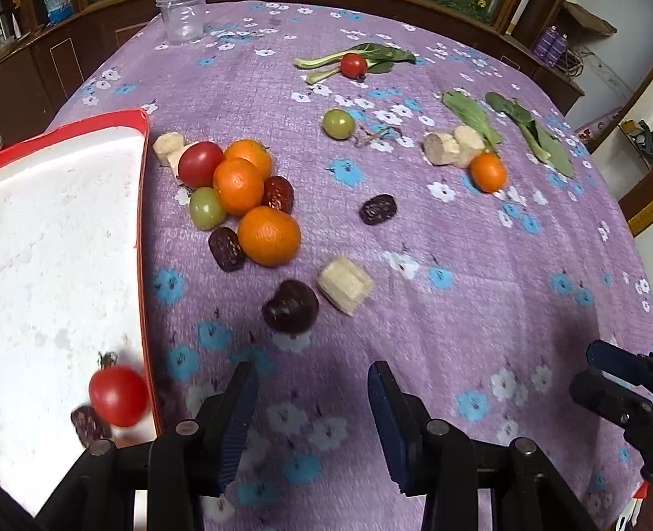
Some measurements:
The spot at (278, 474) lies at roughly 131 mm from the camera.
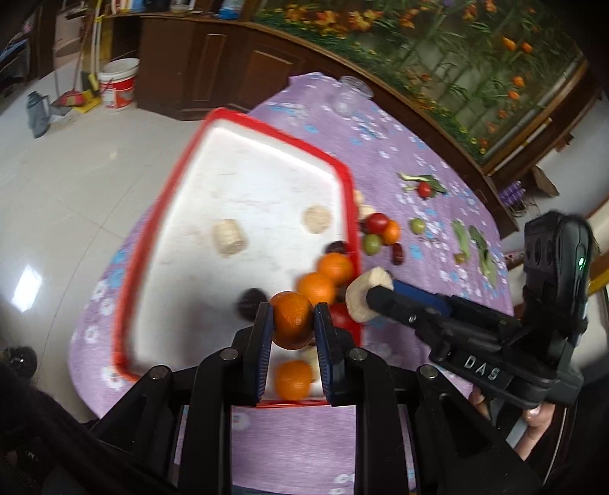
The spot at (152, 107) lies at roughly 1197 mm from the camera.
